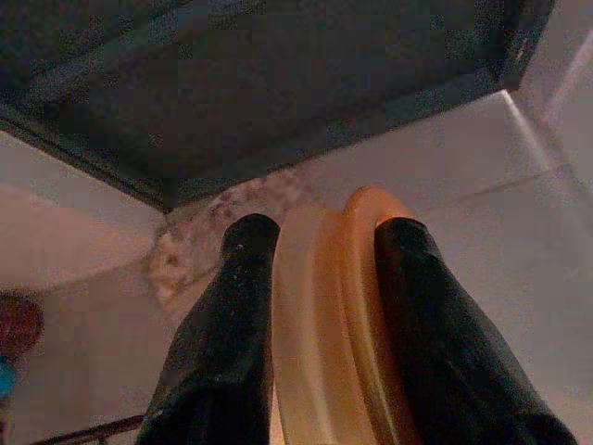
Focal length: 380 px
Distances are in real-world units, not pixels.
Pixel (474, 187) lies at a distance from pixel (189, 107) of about 22.0 inches.
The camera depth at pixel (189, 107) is 26.4 inches.
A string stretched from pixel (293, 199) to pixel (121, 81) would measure 15.8 inches.
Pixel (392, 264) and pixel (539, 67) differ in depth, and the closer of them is pixel (392, 264).
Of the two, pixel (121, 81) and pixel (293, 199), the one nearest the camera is pixel (121, 81).
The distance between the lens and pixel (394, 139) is 32.2 inches.
